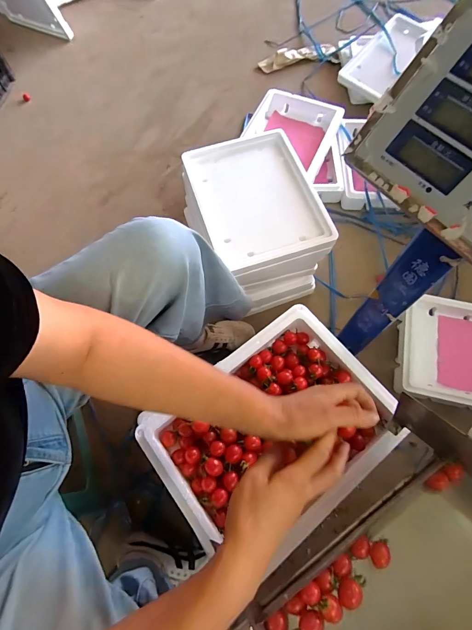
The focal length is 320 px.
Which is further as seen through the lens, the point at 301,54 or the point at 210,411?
the point at 301,54

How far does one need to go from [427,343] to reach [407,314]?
85mm

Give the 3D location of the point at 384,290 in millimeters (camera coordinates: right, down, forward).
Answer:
(221, -37, 483)

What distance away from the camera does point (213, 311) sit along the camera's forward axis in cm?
68.3

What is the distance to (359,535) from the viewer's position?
1.304ft

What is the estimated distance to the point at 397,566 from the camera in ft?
2.34

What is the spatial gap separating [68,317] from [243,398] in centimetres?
18.8

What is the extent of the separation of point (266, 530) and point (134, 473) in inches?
21.36

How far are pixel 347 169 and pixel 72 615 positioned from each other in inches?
44.60

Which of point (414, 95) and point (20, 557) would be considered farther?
point (20, 557)

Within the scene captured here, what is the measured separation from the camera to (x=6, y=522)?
1.171 feet

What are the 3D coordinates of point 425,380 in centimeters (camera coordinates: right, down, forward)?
(45.7, 15.7, 78.3)

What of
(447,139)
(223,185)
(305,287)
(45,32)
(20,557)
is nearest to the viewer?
(447,139)

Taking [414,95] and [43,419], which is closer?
[414,95]

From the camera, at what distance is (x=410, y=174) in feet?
0.98

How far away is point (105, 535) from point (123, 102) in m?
1.45

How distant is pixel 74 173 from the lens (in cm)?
110.9

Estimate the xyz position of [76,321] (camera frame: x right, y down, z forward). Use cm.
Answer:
(-15.1, 0.6, 30.7)

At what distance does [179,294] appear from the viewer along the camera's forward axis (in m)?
0.47

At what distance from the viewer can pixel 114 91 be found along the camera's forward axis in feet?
4.21

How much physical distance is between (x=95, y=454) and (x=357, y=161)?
30.29 inches

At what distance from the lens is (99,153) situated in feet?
3.76

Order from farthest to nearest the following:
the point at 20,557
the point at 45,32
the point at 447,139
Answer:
the point at 45,32, the point at 20,557, the point at 447,139
